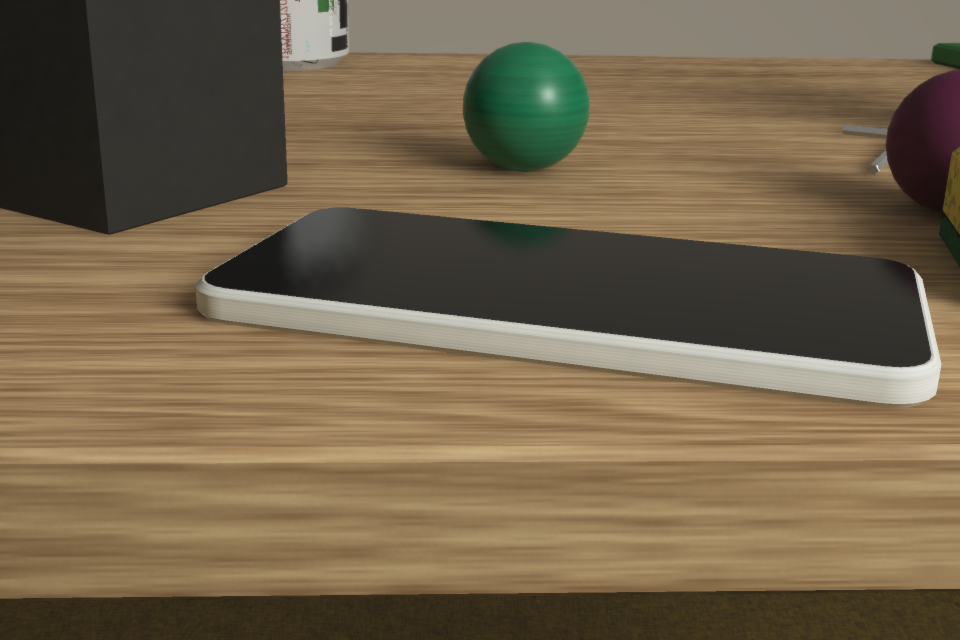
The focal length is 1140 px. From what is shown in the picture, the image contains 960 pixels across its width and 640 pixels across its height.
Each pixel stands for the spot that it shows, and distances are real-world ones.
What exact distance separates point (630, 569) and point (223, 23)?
0.206 m

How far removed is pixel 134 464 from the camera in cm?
19.0

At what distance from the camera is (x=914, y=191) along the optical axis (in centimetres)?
33.7

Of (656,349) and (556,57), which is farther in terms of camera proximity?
(556,57)

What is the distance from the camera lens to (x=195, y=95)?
0.324 m

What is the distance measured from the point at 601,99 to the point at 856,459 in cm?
36.1

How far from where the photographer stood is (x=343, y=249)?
0.272 m

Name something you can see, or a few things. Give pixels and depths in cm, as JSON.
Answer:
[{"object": "phone", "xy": [592, 302], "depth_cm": 23.9}]

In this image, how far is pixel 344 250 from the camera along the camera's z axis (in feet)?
0.890

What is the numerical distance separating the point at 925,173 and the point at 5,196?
0.869 ft

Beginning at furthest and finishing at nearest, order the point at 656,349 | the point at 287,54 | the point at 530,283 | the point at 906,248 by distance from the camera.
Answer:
the point at 287,54
the point at 906,248
the point at 530,283
the point at 656,349

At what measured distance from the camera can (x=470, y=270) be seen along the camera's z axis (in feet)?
0.848

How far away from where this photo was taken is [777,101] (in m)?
0.537

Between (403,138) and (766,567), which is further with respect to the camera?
(403,138)

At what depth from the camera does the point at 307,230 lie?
28.7 centimetres

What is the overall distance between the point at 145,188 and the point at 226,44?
0.162 feet

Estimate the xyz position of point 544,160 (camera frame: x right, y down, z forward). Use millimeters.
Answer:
(21, -53, 376)

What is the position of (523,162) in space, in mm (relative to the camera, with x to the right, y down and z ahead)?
(14, -52, 376)
